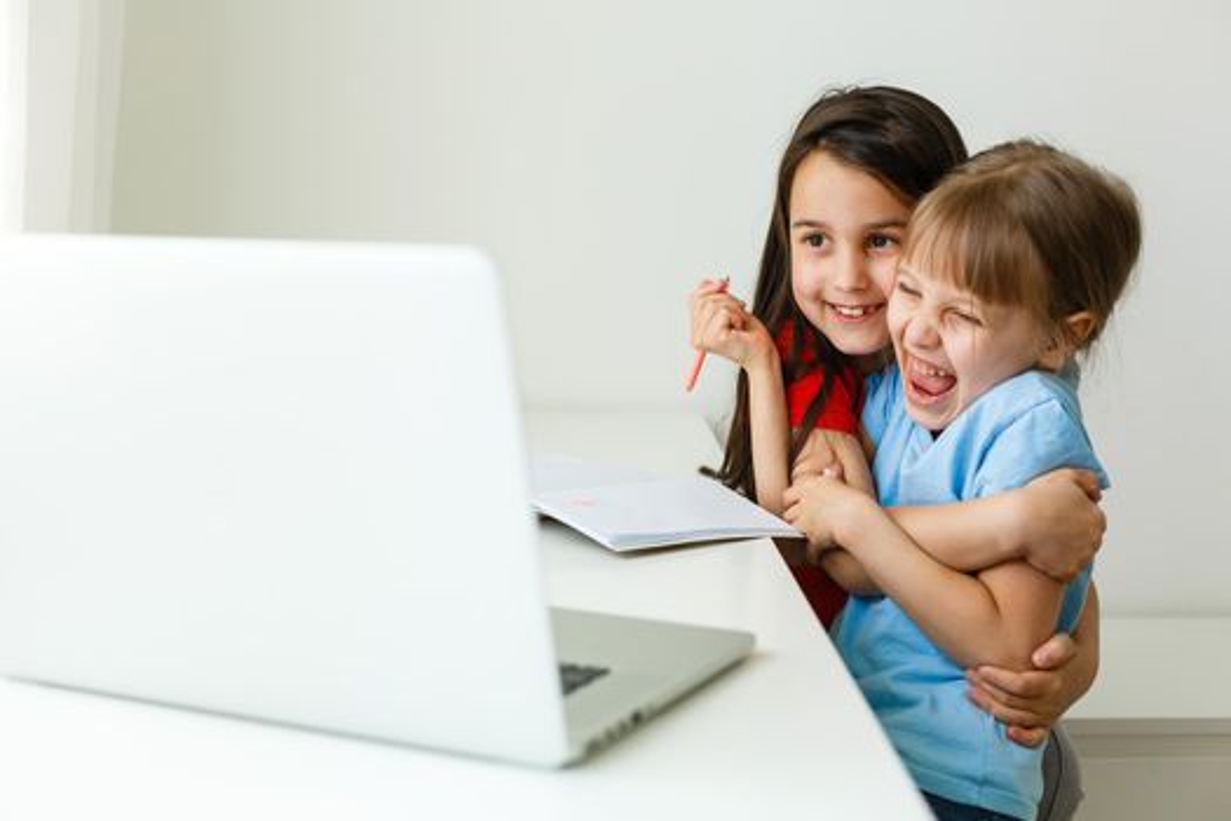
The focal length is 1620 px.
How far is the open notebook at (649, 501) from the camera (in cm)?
130.7
